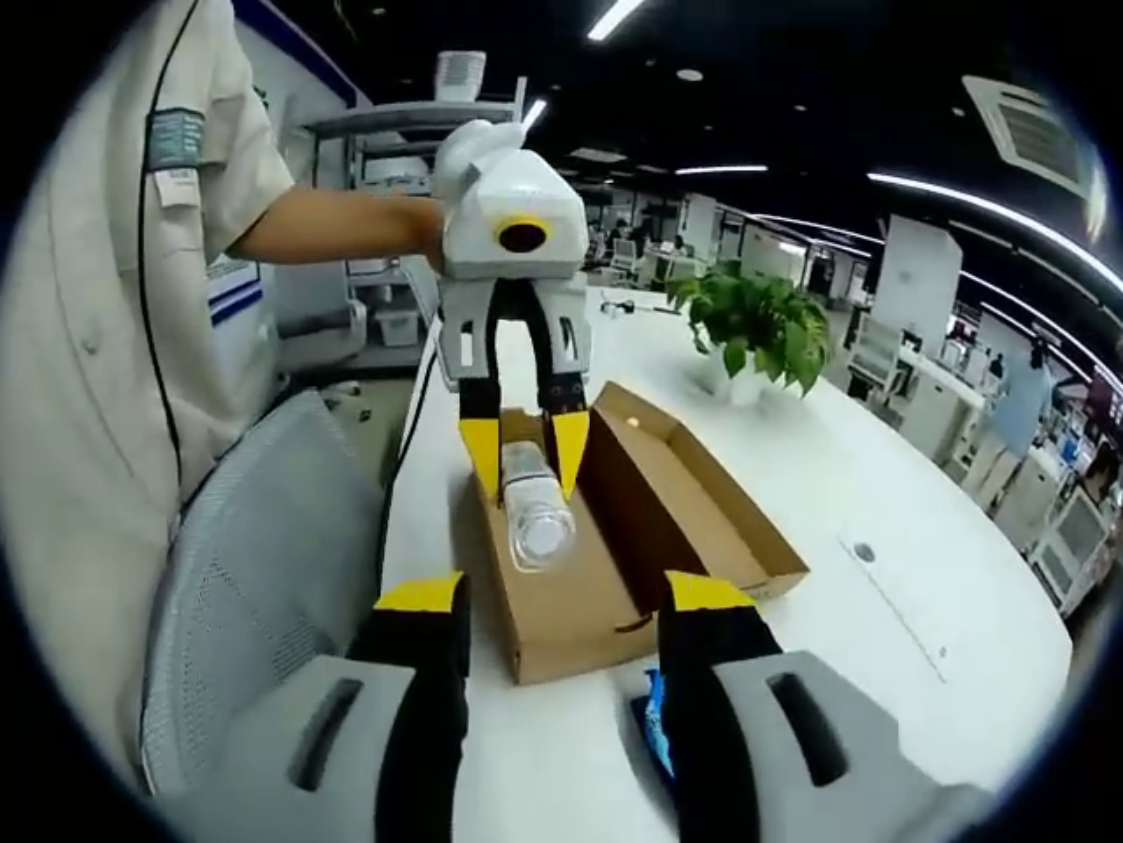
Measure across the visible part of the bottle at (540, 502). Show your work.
True span: about 2.6 cm
Edge pixels: (505, 509), (564, 499)
Apparent span = sqrt((564 - 505)^2 + (509 - 499)^2) = 60 px
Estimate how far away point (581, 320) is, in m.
0.206
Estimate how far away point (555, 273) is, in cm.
19.4
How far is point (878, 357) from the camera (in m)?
2.227
